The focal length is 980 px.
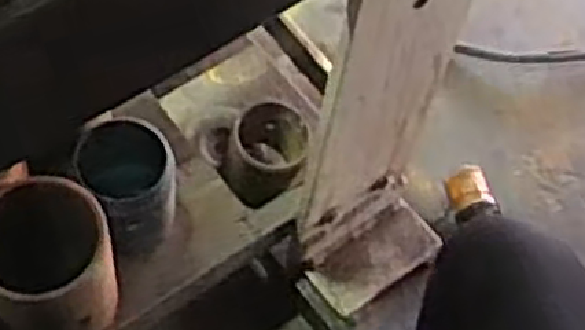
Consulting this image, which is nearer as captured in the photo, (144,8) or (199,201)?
(144,8)

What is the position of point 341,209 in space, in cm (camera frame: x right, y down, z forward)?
(4.8, 4.4, 98.0)

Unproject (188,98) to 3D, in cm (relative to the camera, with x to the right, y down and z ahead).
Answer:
(-11.9, -7.6, 111.1)

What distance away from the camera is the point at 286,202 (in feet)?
3.064

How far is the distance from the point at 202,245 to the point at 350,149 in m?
0.183

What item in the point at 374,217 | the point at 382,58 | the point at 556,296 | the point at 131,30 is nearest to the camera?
the point at 556,296

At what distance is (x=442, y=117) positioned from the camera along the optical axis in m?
1.120

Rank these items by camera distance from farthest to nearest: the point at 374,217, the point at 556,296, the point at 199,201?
1. the point at 374,217
2. the point at 199,201
3. the point at 556,296

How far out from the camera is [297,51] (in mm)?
1050

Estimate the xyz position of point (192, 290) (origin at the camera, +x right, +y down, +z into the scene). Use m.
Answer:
(-0.093, 0.118, 0.918)

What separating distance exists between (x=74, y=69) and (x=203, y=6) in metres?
0.128

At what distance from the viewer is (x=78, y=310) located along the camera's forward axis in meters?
0.804

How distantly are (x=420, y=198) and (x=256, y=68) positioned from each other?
0.789ft

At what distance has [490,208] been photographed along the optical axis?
107.1 cm

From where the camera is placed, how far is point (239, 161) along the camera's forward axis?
0.984 m

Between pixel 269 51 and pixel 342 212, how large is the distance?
0.807 ft

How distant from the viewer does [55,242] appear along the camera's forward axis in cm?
83.7

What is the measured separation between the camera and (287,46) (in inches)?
41.46

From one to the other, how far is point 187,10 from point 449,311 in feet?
1.055

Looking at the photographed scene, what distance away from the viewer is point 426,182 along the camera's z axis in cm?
113.2

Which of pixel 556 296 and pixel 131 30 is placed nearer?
pixel 556 296

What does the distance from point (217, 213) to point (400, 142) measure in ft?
0.616
